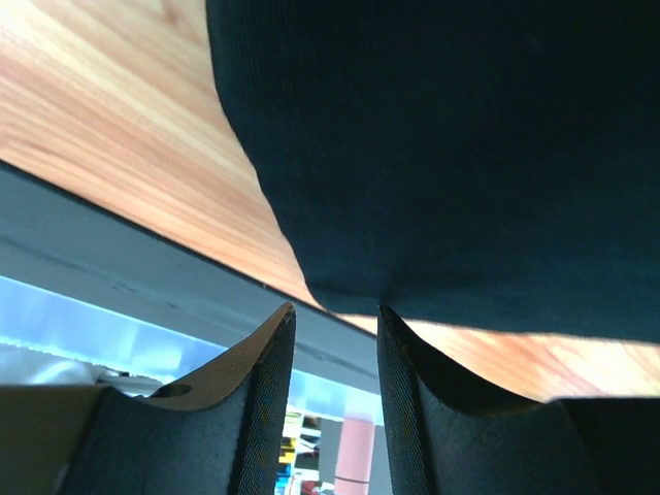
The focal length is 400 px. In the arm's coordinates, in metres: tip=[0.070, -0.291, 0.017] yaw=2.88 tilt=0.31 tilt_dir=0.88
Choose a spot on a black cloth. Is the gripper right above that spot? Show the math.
Black cloth: at (455, 155)
Spot straight below the gripper: (336, 289)
Error right in the image ≈ 0.023 m
Error up in the image ≈ 0.083 m
Image right, in the arm's axes = (cos(yaw), sin(yaw)) = (cos(2.88), sin(2.88)) = (-0.966, 0.259)
Image up, in the arm's axes = (-sin(yaw), cos(yaw)) = (-0.259, -0.966)
Move = error right × image right + error up × image up = 0.023 × (-0.966, 0.259) + 0.083 × (-0.259, -0.966) = (-0.044, -0.074) m
Target = tip + move = (0.070, -0.291) + (-0.044, -0.074) = (0.026, -0.365) m
Distance to move = √((-0.044)² + (-0.074)²) = 0.086 m
Lined up (within 0.02 m)? 0.086 ≥ 0.02, so no
